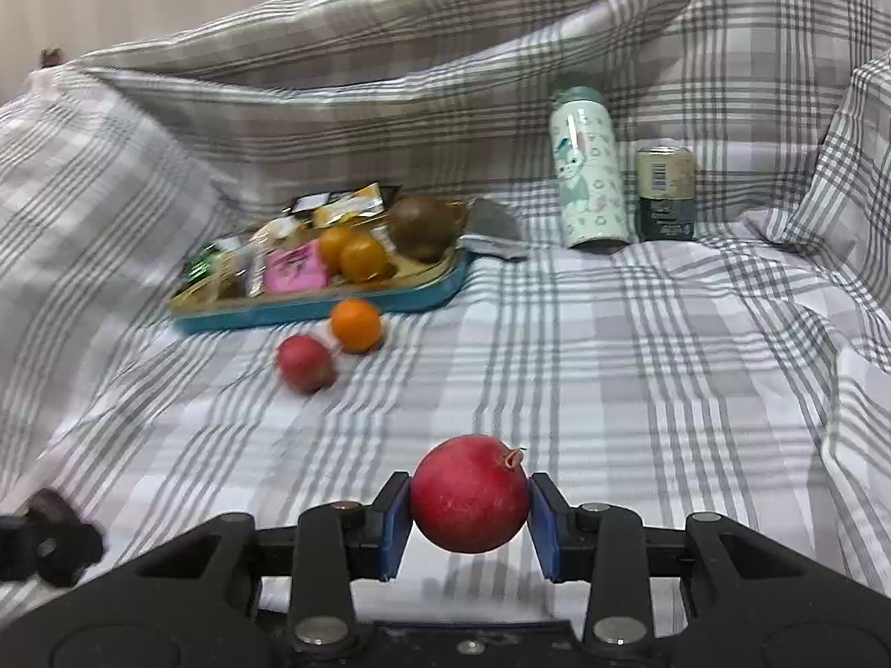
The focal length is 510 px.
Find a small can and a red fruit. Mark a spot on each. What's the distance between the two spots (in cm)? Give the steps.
Small can: at (663, 172), depth: about 42.8 cm
Red fruit: at (470, 489), depth: about 12.3 cm
Offset in the image plane: about 27.0 cm
Depth offset = 42.8 - 12.3 = 30.5 cm
Distance = sqrt(offset in the image plane^2 + depth offset^2) = sqrt(27.0^2 + 30.5^2) = 40.7 cm
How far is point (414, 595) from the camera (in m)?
0.20
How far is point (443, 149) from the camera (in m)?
0.54
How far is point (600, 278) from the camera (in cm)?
40.6
